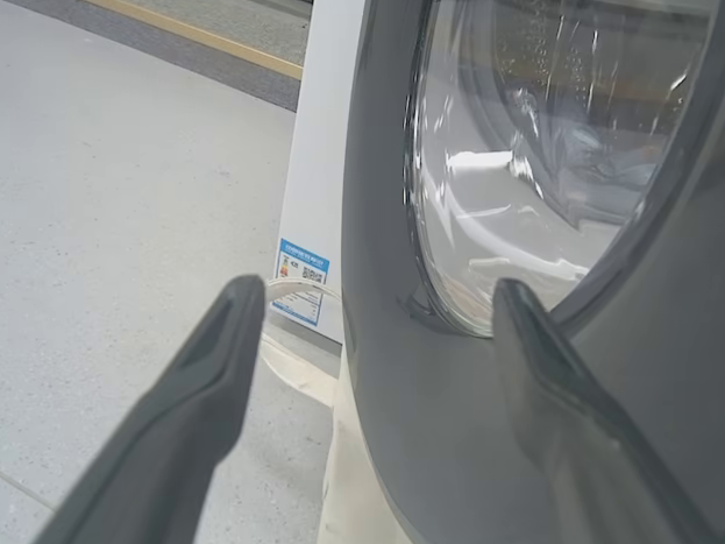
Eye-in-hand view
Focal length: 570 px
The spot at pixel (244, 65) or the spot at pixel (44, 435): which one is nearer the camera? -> It looks like the spot at pixel (44, 435) is nearer.
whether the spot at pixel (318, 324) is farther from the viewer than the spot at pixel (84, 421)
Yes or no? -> Yes
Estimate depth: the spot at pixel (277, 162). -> Roughly 1106 mm.
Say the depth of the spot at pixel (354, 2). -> 476 mm from the camera.
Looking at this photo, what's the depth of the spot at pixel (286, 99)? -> It's roughly 1285 mm from the lens.
